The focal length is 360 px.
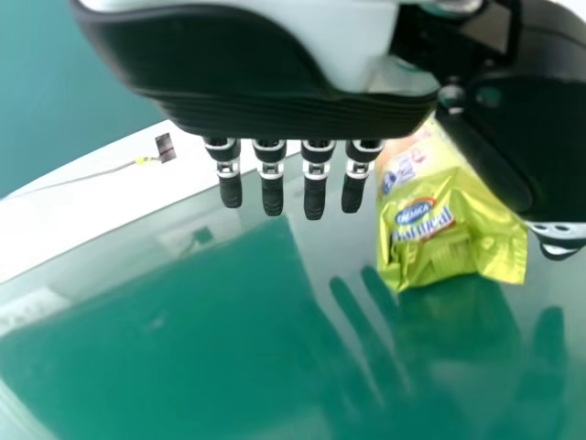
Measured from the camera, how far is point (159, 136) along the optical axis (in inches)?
14.72

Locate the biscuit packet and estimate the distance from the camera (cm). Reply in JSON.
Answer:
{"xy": [444, 214], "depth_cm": 12.7}

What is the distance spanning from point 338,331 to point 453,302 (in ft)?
0.166

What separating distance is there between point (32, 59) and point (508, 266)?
0.494 m

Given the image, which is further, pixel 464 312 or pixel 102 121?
pixel 102 121

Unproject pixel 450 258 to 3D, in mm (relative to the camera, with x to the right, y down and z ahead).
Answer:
(60, 19, 134)

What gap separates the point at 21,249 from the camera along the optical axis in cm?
31.9

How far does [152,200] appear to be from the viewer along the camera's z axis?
1.169 feet

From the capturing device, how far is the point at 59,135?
363mm

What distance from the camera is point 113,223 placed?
346mm

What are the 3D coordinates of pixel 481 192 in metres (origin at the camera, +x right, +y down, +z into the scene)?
(0.067, -0.007, 0.122)

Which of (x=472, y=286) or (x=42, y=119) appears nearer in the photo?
(x=472, y=286)

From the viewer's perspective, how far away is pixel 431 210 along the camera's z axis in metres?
0.130

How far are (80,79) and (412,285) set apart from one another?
42.4 cm

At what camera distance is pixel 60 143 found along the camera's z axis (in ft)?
1.200

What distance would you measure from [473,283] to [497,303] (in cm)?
1.5

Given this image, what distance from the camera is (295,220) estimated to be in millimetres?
246
